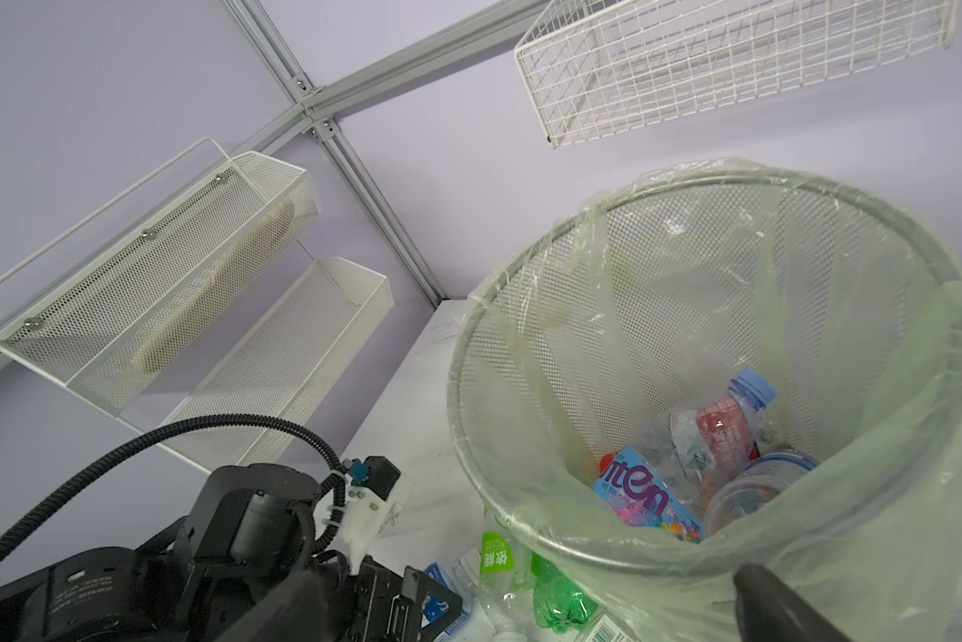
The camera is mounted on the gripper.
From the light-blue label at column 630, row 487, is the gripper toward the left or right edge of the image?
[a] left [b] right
a
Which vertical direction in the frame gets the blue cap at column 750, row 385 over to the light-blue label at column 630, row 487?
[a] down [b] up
a
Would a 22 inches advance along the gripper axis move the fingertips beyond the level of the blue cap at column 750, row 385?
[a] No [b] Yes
b
